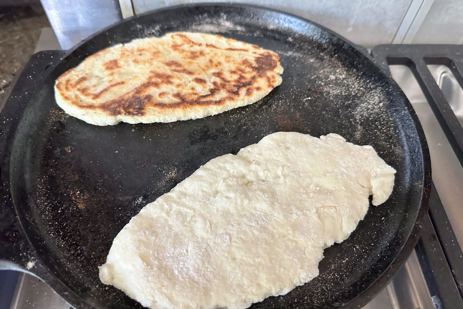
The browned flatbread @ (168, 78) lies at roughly 13.9 inches from the camera.
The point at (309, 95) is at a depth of 14.1 inches.
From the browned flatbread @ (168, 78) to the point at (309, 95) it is 5.1 inches.
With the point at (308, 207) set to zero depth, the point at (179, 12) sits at 4.9 inches.
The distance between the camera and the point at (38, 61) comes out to 14.4 inches.
